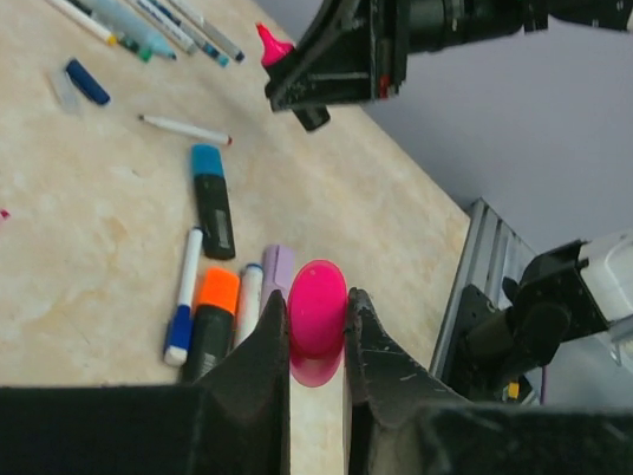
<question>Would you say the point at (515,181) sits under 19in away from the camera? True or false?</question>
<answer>false</answer>
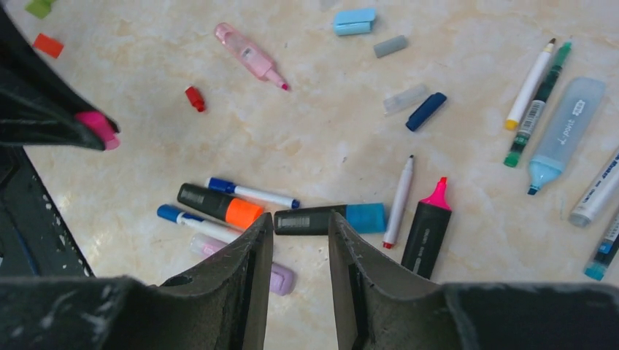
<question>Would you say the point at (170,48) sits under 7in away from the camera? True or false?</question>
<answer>false</answer>
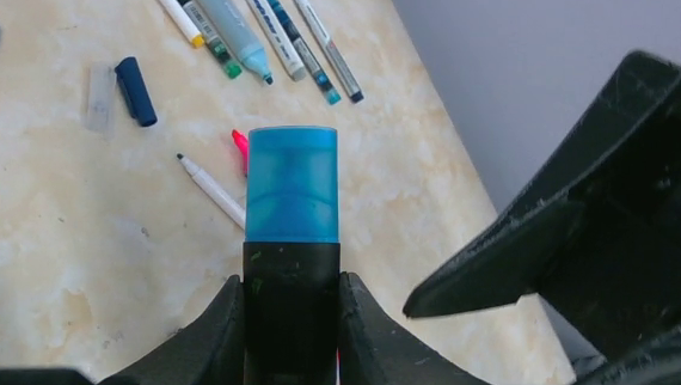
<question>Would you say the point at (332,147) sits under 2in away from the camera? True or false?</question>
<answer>false</answer>
